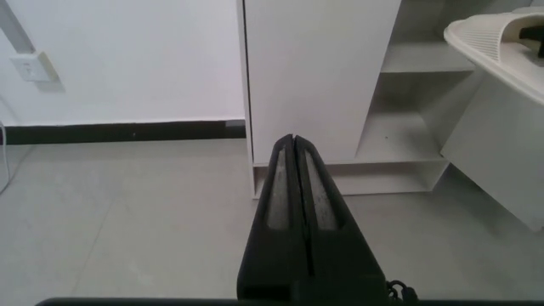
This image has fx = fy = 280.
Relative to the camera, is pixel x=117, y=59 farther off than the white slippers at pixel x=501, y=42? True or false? true
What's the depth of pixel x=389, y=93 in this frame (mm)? Roughly 766 millimetres from the viewpoint.
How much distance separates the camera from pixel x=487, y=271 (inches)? The depth is 22.7 inches.
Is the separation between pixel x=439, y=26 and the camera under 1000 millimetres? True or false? true
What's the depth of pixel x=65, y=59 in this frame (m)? 0.673 metres.
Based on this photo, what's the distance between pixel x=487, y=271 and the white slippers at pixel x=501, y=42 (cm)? The distance is about 50.2 centimetres.
